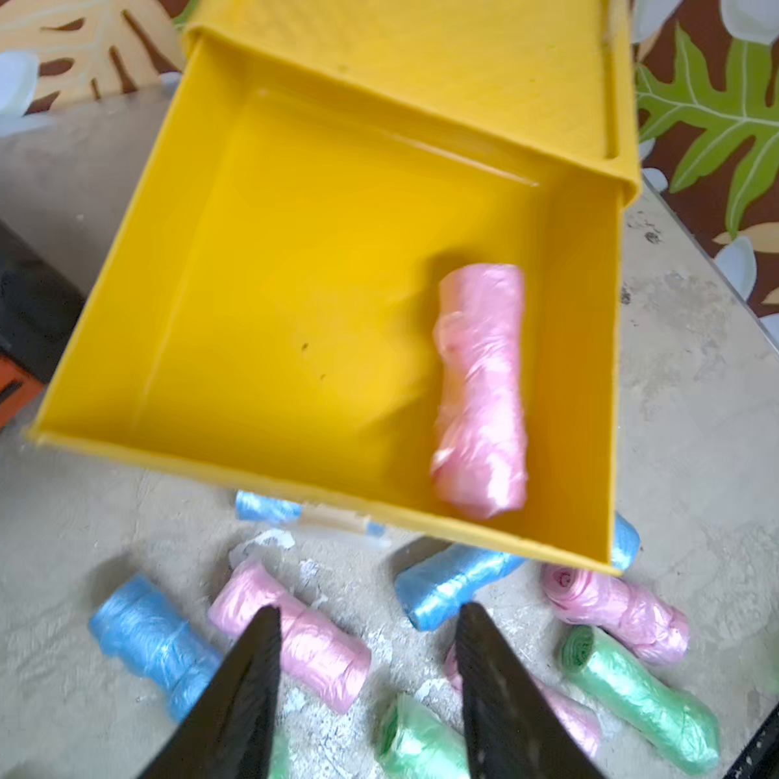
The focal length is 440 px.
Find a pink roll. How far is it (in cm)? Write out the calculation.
Location: (324, 658)
Edges: (226, 585), (363, 683)
Apparent span = sqrt((363 - 226)^2 + (683 - 585)^2) = 168 px
Real span ≈ 10.2 cm
Depth = focal length * real span / apparent span = 440 * 10.2 / 168 = 26.7 cm
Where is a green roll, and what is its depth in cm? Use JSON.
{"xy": [667, 715], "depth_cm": 30.0}
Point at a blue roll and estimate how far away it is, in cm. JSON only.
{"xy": [441, 582], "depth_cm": 29.3}
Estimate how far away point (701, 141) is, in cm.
53.1
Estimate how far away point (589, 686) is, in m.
0.304
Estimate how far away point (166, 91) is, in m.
0.442
